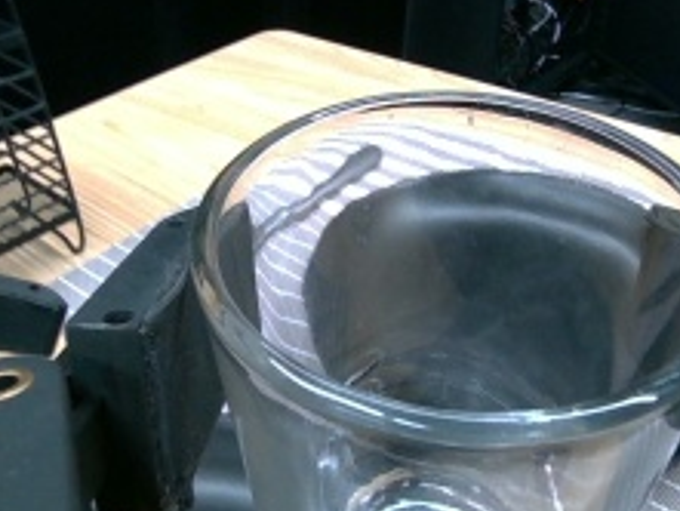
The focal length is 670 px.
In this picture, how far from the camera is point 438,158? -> 11.6 cm
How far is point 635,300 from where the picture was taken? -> 9.5 cm
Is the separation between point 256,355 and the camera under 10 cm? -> yes
